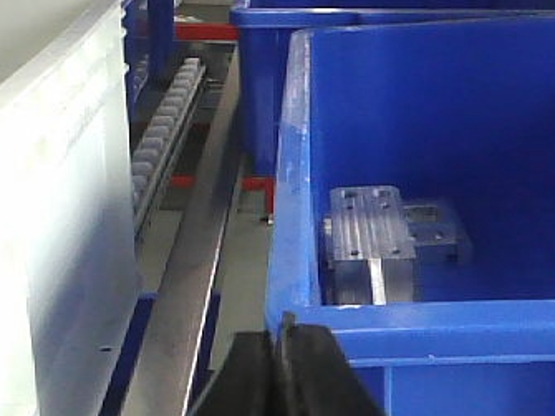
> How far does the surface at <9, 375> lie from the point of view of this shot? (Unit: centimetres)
35.0 centimetres
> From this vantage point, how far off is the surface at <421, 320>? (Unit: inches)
11.8 inches
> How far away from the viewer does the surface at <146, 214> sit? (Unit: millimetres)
742 millimetres
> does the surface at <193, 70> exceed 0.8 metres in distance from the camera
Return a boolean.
true
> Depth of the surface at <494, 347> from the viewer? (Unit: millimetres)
297 millimetres
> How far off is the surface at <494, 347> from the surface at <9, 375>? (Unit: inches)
7.9 inches
